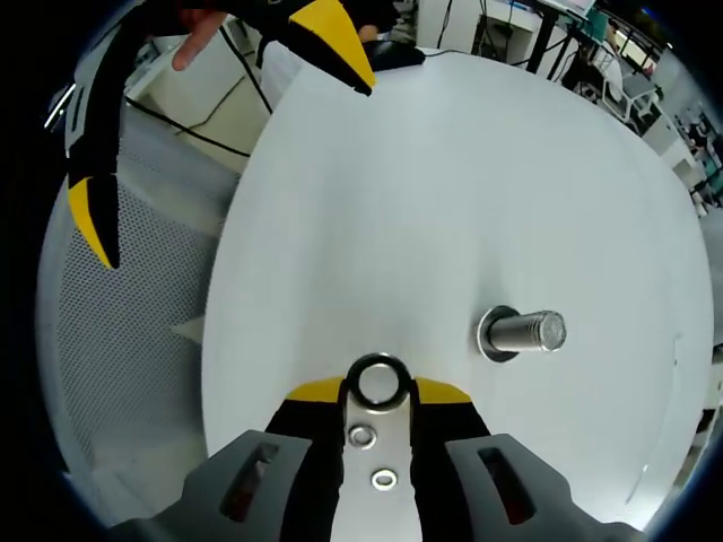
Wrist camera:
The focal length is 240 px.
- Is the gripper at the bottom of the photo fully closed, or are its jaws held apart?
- Its jaws are held partly open, with a ring between them.
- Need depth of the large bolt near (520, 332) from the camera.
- 9.1 centimeters
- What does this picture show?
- A gripper with yellow-tipped jaws holds a metal ring over a white table with two smaller rings and an upright metal cylinder on a round base, while another yellow-and-black gripper is visible at the upper left.
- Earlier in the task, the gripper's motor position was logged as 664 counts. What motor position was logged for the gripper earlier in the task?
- The logged motor position was 664 counts.
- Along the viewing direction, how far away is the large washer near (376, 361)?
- 12.7 centimeters
